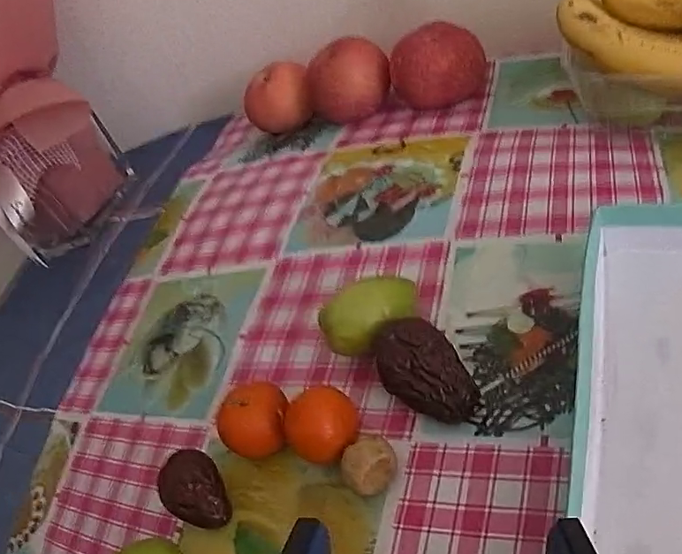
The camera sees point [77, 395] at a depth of 37.9 centimetres.
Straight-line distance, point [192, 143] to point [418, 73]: 30.1 centimetres.
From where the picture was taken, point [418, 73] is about 40.5 centimetres away.
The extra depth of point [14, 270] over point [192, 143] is 52.6 centimetres.
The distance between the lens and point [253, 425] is 24.9 centimetres.
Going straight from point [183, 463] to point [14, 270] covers 113.1 centimetres.
